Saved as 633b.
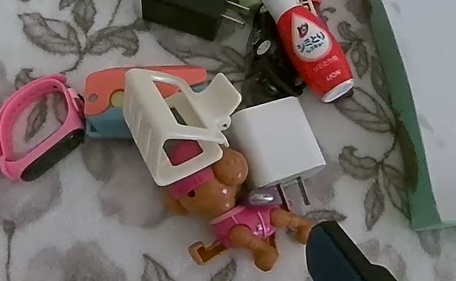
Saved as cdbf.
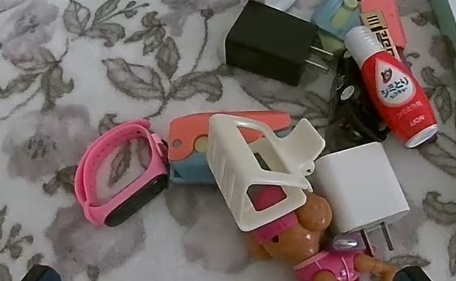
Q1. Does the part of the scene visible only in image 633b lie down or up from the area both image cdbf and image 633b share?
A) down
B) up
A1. A)

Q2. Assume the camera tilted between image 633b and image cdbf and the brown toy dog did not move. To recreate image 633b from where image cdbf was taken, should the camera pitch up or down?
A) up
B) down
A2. B)

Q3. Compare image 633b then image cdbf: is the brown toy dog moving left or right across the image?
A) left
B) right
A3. B)

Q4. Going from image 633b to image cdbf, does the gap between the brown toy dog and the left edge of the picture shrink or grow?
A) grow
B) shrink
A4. A)

